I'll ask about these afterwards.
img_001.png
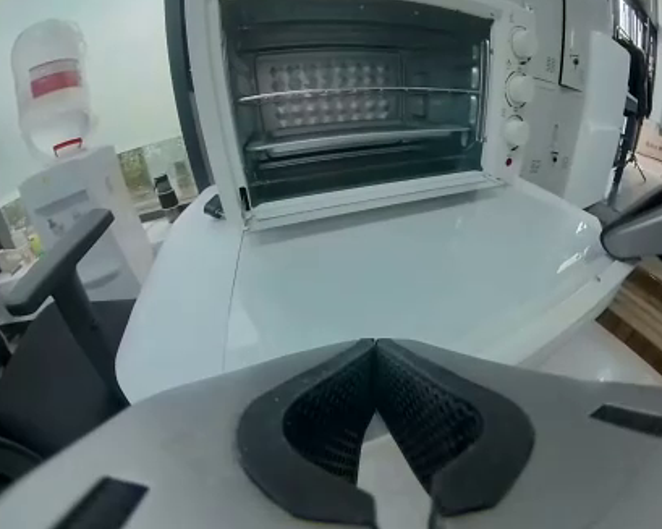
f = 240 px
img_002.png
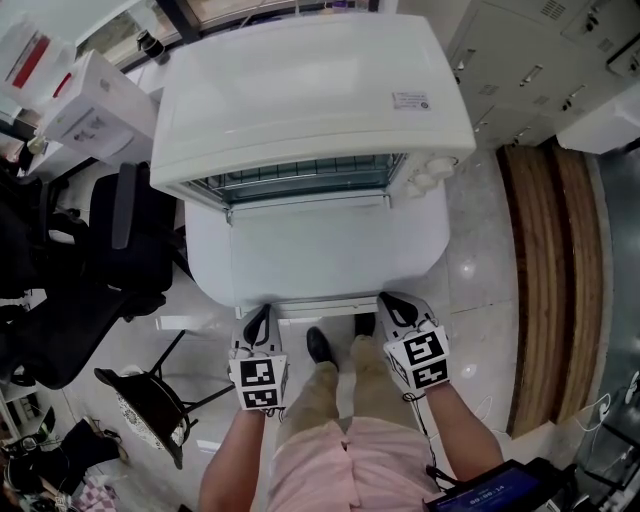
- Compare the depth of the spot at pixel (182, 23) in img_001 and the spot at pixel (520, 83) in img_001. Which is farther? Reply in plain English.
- The spot at pixel (182, 23) in img_001 is more distant.
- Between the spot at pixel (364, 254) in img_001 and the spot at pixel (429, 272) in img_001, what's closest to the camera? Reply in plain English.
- The spot at pixel (429, 272) in img_001 is in front.
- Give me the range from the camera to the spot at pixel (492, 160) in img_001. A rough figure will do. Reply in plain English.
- Roughly 275 mm.
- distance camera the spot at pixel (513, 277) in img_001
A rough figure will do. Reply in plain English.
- The camera is 187 mm from the spot at pixel (513, 277) in img_001.
